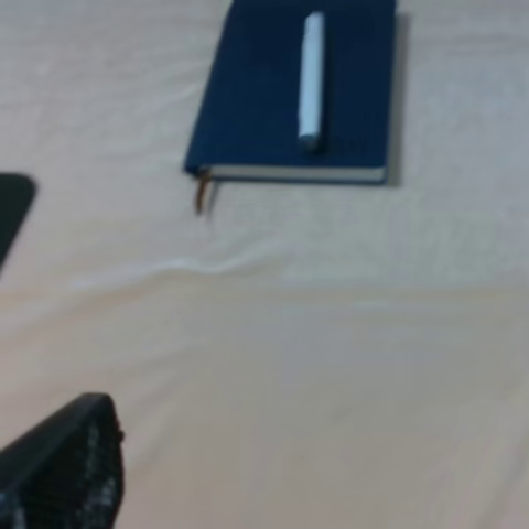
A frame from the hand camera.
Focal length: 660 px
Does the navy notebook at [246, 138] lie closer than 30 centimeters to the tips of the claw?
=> No
